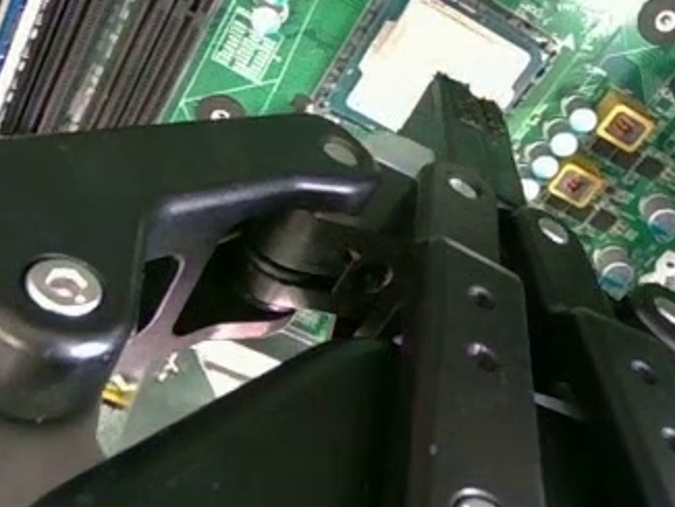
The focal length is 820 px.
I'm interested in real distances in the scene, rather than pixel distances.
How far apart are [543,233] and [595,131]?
0.08 m

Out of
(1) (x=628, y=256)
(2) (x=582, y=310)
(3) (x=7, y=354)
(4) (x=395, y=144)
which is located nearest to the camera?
(3) (x=7, y=354)

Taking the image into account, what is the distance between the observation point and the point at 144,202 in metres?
0.09

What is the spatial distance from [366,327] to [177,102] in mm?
115

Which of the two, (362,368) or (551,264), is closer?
(362,368)

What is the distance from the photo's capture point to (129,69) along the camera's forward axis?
0.629 feet

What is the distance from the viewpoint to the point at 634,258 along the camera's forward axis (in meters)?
0.22

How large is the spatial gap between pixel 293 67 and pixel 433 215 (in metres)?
0.10

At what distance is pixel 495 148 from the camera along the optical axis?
0.14 metres

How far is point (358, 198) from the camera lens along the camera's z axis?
0.361 feet

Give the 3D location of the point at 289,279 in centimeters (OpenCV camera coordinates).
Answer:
(-0.6, 0.3, 11.2)

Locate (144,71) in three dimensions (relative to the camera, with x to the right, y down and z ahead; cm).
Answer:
(-4.5, -4.2, 19.2)

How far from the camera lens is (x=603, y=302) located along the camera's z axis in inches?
4.52

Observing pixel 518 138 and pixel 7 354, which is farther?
pixel 518 138

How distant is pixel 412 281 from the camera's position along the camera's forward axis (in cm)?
9.5

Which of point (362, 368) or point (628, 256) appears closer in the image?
point (362, 368)

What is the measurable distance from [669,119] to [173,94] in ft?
0.39

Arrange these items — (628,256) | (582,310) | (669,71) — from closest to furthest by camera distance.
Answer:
1. (582,310)
2. (669,71)
3. (628,256)

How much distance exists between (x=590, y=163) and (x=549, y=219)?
0.08m

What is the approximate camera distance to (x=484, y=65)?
0.18m

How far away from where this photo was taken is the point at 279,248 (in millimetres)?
110

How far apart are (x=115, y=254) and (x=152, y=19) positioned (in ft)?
0.39

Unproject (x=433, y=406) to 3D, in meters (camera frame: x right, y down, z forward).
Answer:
(0.009, 0.014, 0.074)
